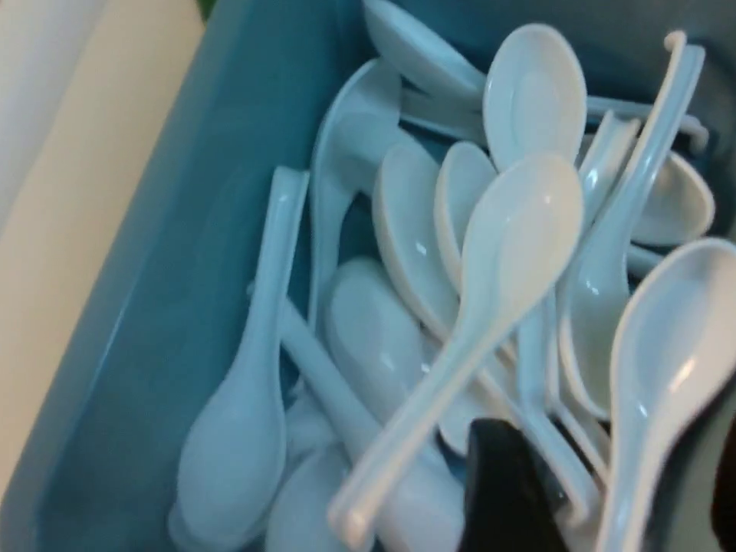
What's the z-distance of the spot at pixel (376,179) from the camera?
23.6 cm.
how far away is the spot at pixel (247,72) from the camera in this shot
It's 21.3 cm away.
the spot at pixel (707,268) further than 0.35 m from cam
No.
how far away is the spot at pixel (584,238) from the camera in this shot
Estimated at 21.9 cm.
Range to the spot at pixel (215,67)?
Roughly 20.3 cm.
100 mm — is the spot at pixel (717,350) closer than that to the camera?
No.
